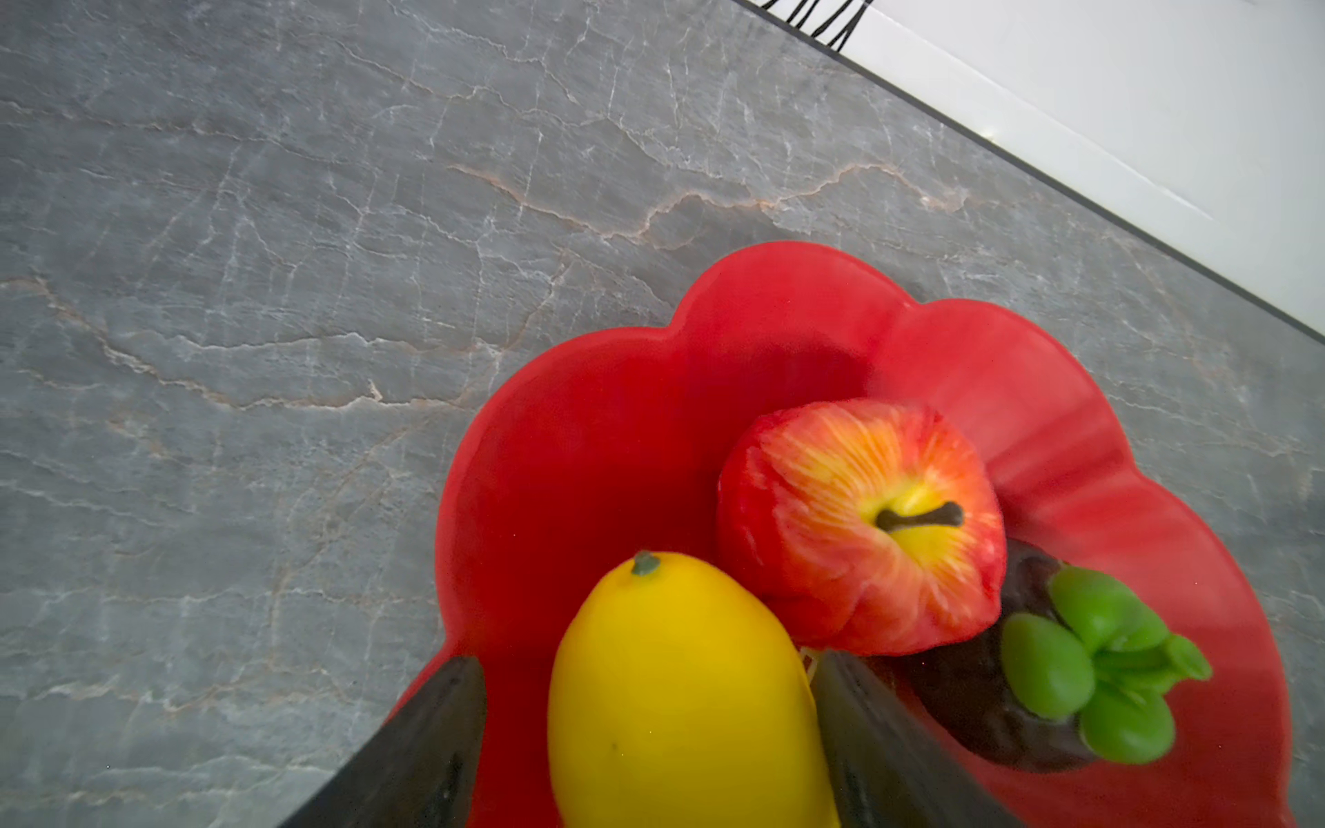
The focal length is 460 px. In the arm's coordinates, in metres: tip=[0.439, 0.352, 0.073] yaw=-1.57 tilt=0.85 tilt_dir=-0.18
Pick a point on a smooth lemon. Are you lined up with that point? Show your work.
Smooth lemon: at (683, 728)
Spot straight below the gripper: (642, 675)
Gap right in the picture ~ 0.005 m
Gap up in the picture ~ -0.007 m
Picture right, in the arm's axes = (cos(yaw), sin(yaw)) = (cos(-1.57), sin(-1.57)) = (0.001, -1.000)
Picture up, in the arm's axes = (-sin(yaw), cos(yaw)) = (1.000, 0.001)
Move = gap right * picture right + gap up * picture up = 0.005 * (0.001, -1.000) + (-0.007) * (1.000, 0.001) = (-0.007, -0.005) m
Goal = tip + move = (0.439, 0.352) + (-0.007, -0.005) = (0.432, 0.347) m
Distance to move = sqrt((-0.007)**2 + (-0.005)**2) = 0.009 m
Lined up (within 0.02 m)? 0.009 < 0.02, so yes
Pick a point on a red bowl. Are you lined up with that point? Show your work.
Red bowl: at (591, 455)
Spot straight below the gripper: (642, 675)
Gap right in the picture ~ -0.010 m
Gap up in the picture ~ 0.048 m
Picture right, in the arm's axes = (cos(yaw), sin(yaw)) = (cos(-1.57), sin(-1.57)) = (0.001, -1.000)
Picture up, in the arm's axes = (-sin(yaw), cos(yaw)) = (1.000, 0.001)
Move = gap right * picture right + gap up * picture up = -0.010 * (0.001, -1.000) + 0.048 * (1.000, 0.001) = (0.048, 0.010) m
Goal = tip + move = (0.439, 0.352) + (0.048, 0.010) = (0.487, 0.362) m
Distance to move = sqrt(0.048**2 + 0.010**2) = 0.049 m
Lined up (within 0.02 m)? 0.049 >= 0.02, so no
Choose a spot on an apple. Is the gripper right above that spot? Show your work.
Apple: at (858, 504)
Spot straight below the gripper: (642, 675)
Gap right in the picture ~ 0.049 m
Gap up in the picture ~ 0.032 m
Picture right, in the arm's axes = (cos(yaw), sin(yaw)) = (cos(-1.57), sin(-1.57)) = (0.001, -1.000)
Picture up, in the arm's axes = (-sin(yaw), cos(yaw)) = (1.000, 0.001)
Move = gap right * picture right + gap up * picture up = 0.049 * (0.001, -1.000) + 0.032 * (1.000, 0.001) = (0.032, -0.049) m
Goal = tip + move = (0.439, 0.352) + (0.032, -0.049) = (0.471, 0.303) m
Distance to move = sqrt(0.032**2 + (-0.049)**2) = 0.059 m
Lined up (within 0.02 m)? 0.059 >= 0.02, so no
